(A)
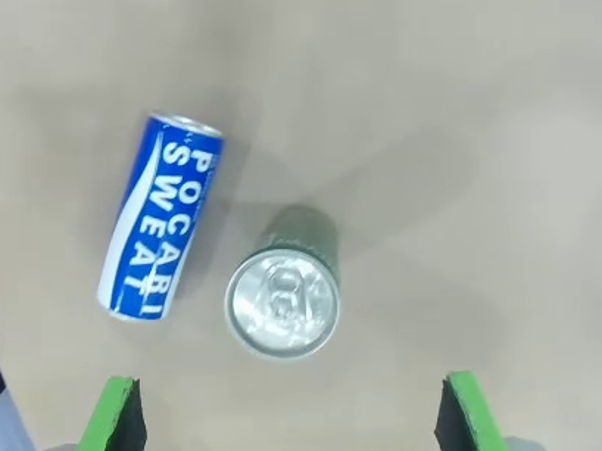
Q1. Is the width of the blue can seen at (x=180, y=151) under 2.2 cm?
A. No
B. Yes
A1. A

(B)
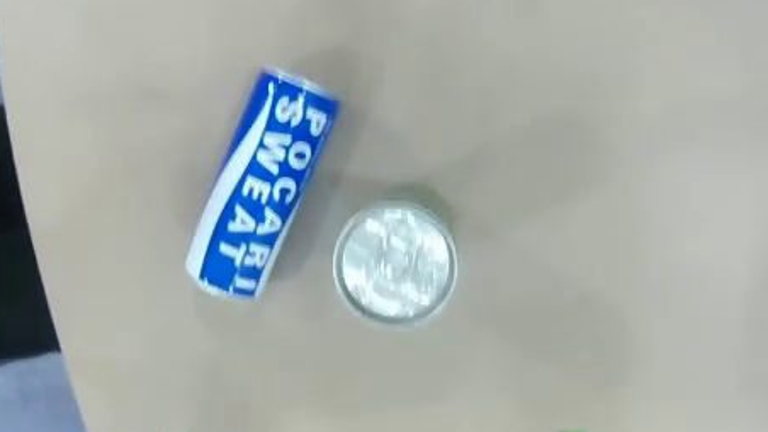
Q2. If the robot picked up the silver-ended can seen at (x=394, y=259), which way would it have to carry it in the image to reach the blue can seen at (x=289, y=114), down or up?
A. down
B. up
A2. B

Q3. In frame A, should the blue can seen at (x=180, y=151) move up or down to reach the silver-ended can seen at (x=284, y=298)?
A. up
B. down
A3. B

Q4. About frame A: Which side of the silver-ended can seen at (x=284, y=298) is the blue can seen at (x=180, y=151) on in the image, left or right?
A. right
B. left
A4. B

